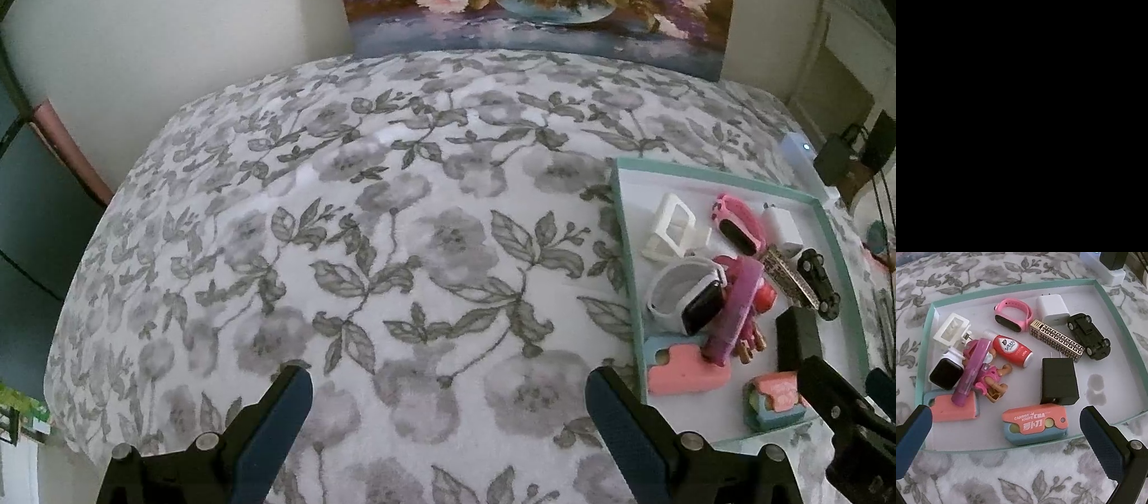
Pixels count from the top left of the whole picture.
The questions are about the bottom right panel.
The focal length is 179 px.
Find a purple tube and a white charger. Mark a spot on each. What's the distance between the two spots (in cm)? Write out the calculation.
Purple tube: pixel (971, 373), depth ≈ 19.2 cm
White charger: pixel (1052, 309), depth ≈ 24.2 cm
Difference in the image plane ≈ 13.4 cm
Depth difference = 24.2 − 19.2 = 5.0 cm
Distance = √(difference in the image plane² + depth difference²) = √(13.4² + 5.0²) = 14.3 cm
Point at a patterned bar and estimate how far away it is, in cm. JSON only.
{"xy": [1056, 341], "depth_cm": 22.4}
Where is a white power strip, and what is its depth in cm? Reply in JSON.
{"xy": [1101, 267], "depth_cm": 29.8}
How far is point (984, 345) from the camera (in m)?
0.20
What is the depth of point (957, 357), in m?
0.20
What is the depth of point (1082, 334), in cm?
21.9
